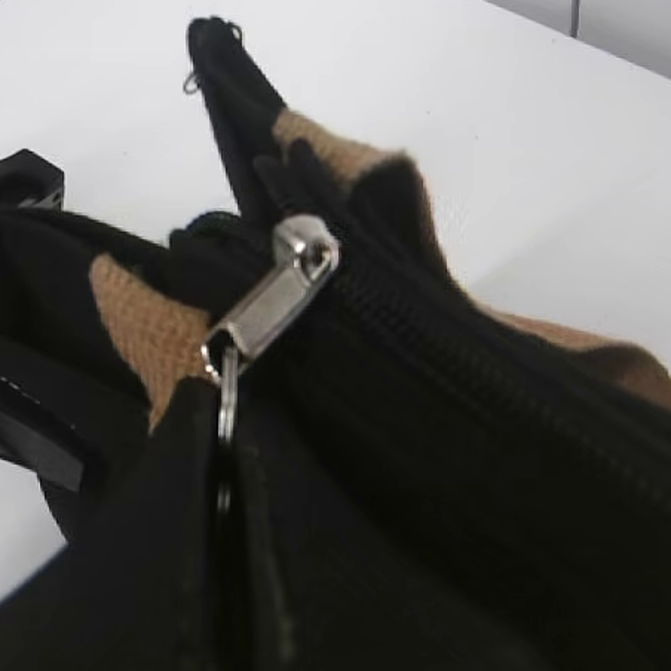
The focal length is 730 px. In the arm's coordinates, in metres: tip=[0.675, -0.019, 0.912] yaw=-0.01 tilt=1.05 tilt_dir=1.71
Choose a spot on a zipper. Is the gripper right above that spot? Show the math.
Zipper: pixel (276, 305)
Spot straight below the gripper: (342, 631)
Error right in the picture ≈ 0.014 m, after correcting for the viewing angle (in raw pixels, the point is left of the landing spot)
Error up in the picture ≈ 0.009 m
Picture right, in the arm's axes = (cos(yaw), sin(yaw)) = (cos(-0.01), sin(-0.01)) = (1.000, -0.010)
Picture up, in the arm's axes = (-sin(yaw), cos(yaw)) = (0.010, 1.000)
Move = error right * picture right + error up * picture up = 0.014 * (1.000, -0.010) + 0.009 * (0.010, 1.000) = (0.014, 0.009) m
Target = tip + move = (0.675, -0.019) + (0.014, 0.009) = (0.689, -0.010) m
Length of the move = sqrt(0.014^2 + 0.009^2) = 0.017 m
Lined up (within 0.02 m)? 0.017 < 0.02, so yes
